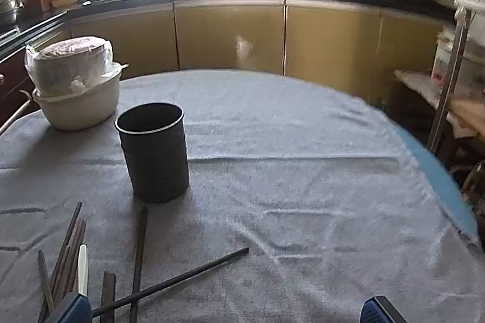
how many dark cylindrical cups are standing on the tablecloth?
There is one dark cylindrical cup on the tablecloth.
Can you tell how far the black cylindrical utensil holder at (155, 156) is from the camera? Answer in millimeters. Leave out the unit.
358
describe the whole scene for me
A table covered with a wrinkled grey cloth stands in front of yellowish cabinets. A dark cylindrical cup is on the cloth, with several thin dark sticks and a slim white piece lying near the front left. A pale bowl with something wrapped in plastic sits further back.
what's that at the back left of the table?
It's a pale bowl with a plastic-wrapped item sitting on top of it.
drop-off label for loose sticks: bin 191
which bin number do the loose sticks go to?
The loose sticks go to bin 191.
